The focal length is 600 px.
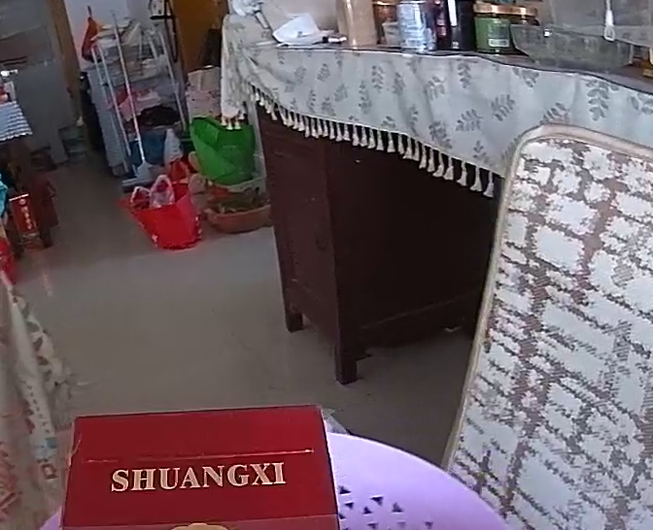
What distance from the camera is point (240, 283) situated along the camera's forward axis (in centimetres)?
225.0

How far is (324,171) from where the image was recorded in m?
1.39

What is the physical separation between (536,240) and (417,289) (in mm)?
1208

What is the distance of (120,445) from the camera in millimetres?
113

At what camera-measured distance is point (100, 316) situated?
83.02 inches

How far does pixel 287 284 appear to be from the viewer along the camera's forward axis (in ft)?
6.08

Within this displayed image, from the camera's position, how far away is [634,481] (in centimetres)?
37.2

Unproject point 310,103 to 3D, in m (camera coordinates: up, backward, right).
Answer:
(0.370, -1.330, -0.024)

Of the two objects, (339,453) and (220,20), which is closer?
(339,453)

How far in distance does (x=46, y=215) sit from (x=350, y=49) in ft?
8.05

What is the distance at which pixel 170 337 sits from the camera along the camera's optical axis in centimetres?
193.3

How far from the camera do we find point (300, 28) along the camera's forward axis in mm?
1478

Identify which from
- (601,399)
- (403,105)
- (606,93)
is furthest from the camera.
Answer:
(403,105)

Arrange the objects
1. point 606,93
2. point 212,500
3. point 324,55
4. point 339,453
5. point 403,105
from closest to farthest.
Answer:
point 212,500 < point 339,453 < point 606,93 < point 403,105 < point 324,55

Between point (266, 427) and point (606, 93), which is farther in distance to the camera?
point (606, 93)

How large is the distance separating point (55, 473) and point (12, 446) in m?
0.18

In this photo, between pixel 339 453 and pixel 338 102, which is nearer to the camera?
pixel 339 453

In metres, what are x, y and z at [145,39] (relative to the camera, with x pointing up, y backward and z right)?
(1.562, -3.679, -1.105)

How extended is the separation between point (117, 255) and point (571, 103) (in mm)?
2332

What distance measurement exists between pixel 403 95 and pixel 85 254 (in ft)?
7.04

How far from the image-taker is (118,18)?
4.46m

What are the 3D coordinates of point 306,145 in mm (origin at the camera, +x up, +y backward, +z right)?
(291, -1431, -39)

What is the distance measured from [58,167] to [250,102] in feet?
11.00
